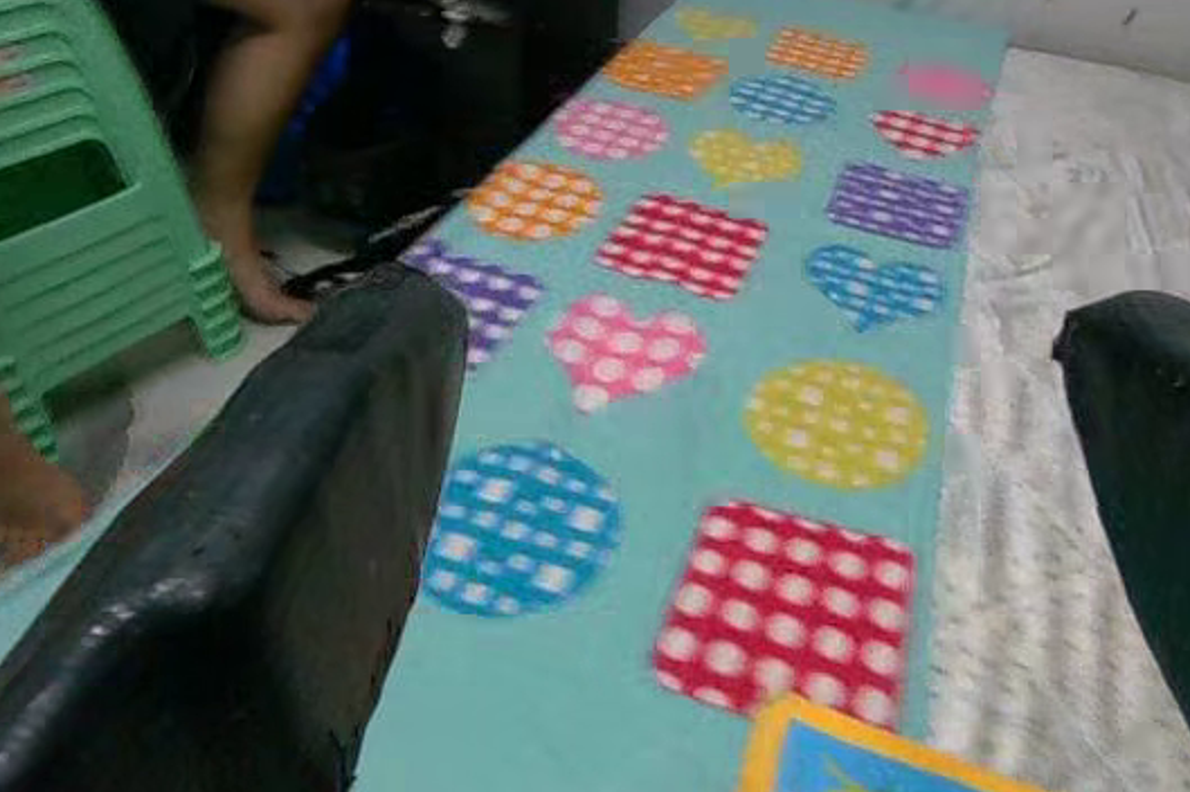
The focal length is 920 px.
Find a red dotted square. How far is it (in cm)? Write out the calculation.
Position in the image: (790, 604)
Edges: (675, 591), (904, 648)
Apparent size = √((904 - 675)² + (648 - 591)²) = 236 px
Actual size ≈ 13.3 cm
Distance = focal length × actual size / apparent size = 920 × 13.3 / 236 = 51.8 cm
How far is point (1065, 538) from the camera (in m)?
0.599
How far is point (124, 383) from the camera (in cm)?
113.9
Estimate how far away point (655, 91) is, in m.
1.075
